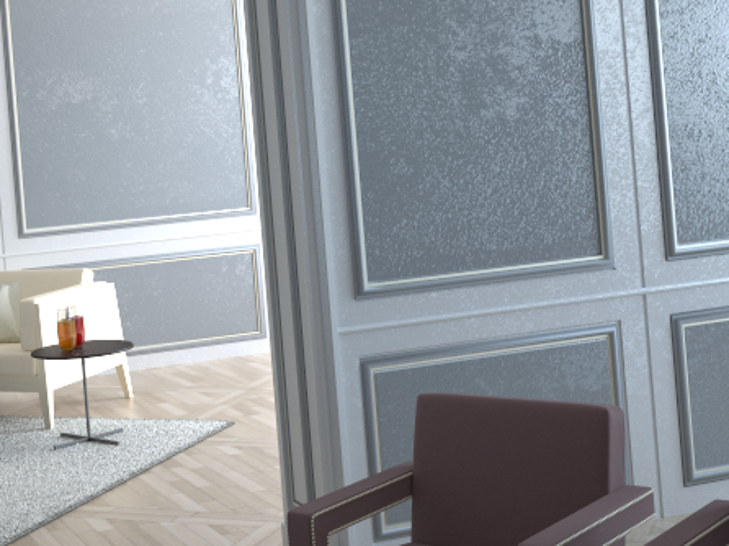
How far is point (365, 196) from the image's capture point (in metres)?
3.96

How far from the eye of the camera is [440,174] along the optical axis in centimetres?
406

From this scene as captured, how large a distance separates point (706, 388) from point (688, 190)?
585 mm

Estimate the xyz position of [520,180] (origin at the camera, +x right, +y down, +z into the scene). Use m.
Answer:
(0.44, -0.26, 4.17)

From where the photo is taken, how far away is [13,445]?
229 inches

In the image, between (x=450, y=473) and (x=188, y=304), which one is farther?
(x=188, y=304)

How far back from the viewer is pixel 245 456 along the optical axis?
17.9 ft

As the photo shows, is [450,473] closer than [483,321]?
Yes

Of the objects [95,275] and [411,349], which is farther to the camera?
[95,275]

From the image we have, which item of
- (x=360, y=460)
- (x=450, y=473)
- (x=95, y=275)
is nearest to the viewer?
(x=450, y=473)

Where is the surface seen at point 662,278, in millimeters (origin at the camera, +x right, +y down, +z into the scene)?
(861, 9, 4393)

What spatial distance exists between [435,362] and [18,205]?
367cm

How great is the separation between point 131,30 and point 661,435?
397 cm

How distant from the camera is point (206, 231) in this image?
7.62 m

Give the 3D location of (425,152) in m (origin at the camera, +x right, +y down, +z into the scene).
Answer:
(0.17, -0.33, 4.03)

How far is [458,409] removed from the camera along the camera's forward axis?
3159 millimetres

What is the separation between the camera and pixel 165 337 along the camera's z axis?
24.8 ft

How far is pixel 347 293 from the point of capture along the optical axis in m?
3.96

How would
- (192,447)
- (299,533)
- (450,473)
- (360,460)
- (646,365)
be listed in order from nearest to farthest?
(299,533) < (450,473) < (360,460) < (646,365) < (192,447)

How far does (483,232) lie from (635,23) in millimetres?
785

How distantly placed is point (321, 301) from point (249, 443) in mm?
1862

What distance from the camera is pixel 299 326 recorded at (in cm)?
399

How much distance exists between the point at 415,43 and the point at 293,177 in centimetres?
51
